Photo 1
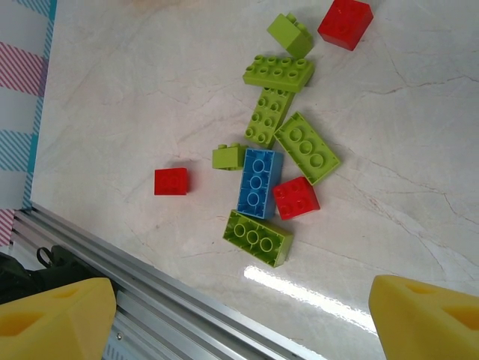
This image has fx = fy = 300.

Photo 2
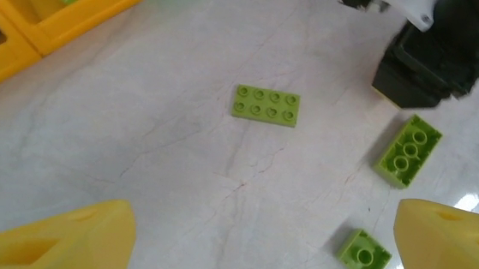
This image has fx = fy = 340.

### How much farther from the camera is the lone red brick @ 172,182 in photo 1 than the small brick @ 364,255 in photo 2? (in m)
0.072 m

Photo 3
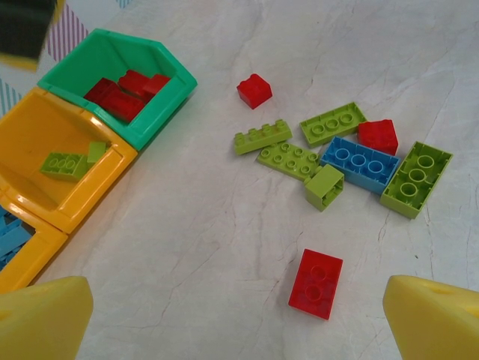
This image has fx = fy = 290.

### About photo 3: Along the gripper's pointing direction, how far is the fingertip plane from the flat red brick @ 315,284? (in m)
about 0.105 m

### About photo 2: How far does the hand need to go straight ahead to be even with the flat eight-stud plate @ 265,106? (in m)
about 0.222 m

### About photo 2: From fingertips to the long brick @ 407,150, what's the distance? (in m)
about 0.259 m

